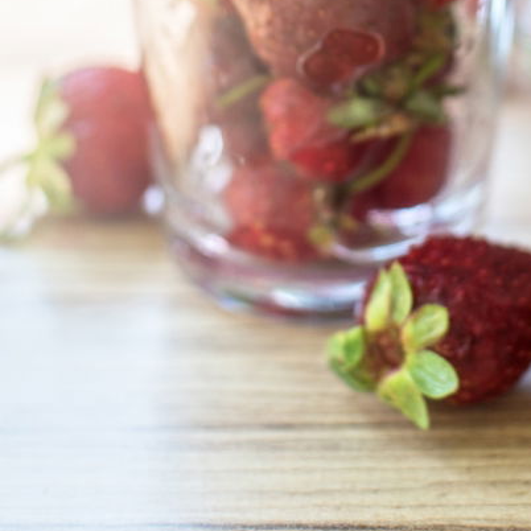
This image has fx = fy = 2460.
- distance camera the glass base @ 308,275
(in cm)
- 45.1 centimetres
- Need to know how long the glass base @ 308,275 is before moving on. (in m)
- 0.054 metres
